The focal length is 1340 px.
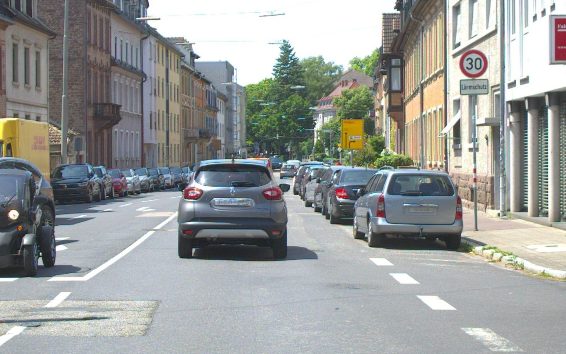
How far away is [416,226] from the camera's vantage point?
23779mm

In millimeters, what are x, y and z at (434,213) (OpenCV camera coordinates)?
(2678, 652, 23867)

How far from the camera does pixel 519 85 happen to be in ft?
108

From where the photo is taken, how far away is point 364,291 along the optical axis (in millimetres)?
16105

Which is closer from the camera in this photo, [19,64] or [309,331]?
[309,331]

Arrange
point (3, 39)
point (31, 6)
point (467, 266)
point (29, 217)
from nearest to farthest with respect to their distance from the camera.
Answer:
1. point (29, 217)
2. point (467, 266)
3. point (3, 39)
4. point (31, 6)

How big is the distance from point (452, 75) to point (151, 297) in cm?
3322

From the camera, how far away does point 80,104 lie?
71957mm

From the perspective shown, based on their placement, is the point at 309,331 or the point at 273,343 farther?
the point at 309,331

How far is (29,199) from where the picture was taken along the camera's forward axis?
1871 cm

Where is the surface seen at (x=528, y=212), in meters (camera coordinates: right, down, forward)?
(6.00, 0.87, 33.00)

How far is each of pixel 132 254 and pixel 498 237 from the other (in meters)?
7.69

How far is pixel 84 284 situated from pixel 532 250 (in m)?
8.53

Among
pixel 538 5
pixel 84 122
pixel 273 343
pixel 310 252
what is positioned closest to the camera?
pixel 273 343

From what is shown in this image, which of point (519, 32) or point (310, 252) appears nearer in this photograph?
point (310, 252)

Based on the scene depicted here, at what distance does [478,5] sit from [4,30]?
2496cm

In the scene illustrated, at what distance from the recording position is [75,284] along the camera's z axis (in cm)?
1665

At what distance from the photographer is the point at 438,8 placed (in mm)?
53292

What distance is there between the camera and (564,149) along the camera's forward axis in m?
28.1

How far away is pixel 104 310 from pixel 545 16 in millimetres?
17645

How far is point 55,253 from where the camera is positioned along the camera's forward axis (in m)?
19.4

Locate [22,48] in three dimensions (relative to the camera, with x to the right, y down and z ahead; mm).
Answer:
(-11890, -5850, 61176)

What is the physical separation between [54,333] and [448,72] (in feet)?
125
